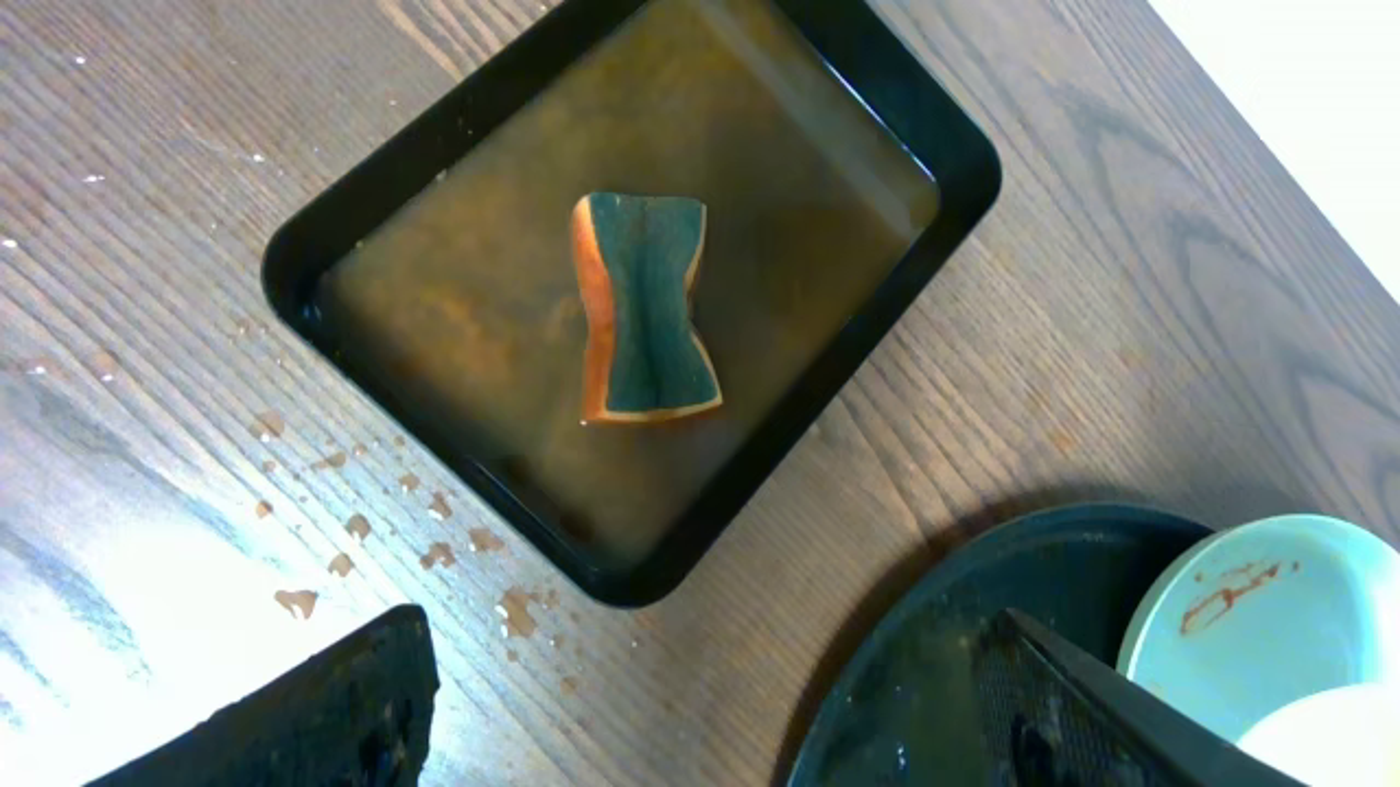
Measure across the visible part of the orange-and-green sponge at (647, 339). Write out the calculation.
Real size: about 8.9 cm
Opposite edges: (642, 195), (651, 420)
Size in the image = sqrt((651 - 642)^2 + (420 - 195)^2) = 225 px
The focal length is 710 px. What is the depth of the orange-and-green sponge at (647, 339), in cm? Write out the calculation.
Distance from the camera = focal length * real size / size in the image = 710 * 8.9 / 225 = 28.1 cm
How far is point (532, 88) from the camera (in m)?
0.303
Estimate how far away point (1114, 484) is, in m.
0.379
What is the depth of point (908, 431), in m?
0.345
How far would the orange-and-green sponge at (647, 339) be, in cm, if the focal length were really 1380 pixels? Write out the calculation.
Distance from the camera = focal length * real size / size in the image = 1380 * 8.9 / 225 = 54.6 cm
